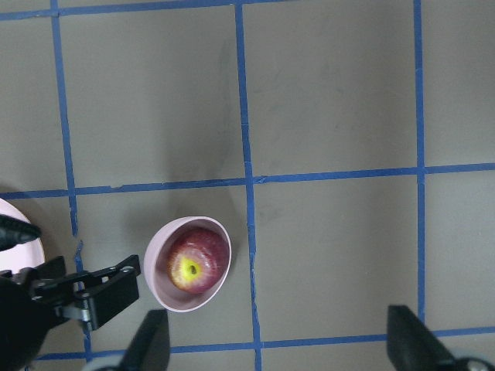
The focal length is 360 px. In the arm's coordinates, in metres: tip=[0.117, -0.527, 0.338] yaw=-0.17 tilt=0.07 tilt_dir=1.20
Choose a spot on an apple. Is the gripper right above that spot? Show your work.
Apple: pixel (198, 254)
Where the gripper would land: (256, 219)
Offset right in the image ~ -0.078 m
Offset up in the image ~ -0.040 m
Image right, in the arm's axes = (cos(yaw), sin(yaw)) = (cos(-0.17), sin(-0.17)) = (0.986, -0.169)
Image up, in the arm's axes = (-sin(yaw), cos(yaw)) = (0.169, 0.986)
Move = offset right * image right + offset up * image up = -0.078 * (0.986, -0.169) + (-0.040) * (0.169, 0.986) = (-0.084, -0.026) m
New position = tip + move = (0.117, -0.527) + (-0.084, -0.026) = (0.033, -0.553) m
Distance to move = sqrt((-0.084)**2 + (-0.026)**2) = 0.088 m
Lined up (within 0.02 m)? 0.088 >= 0.02, so no
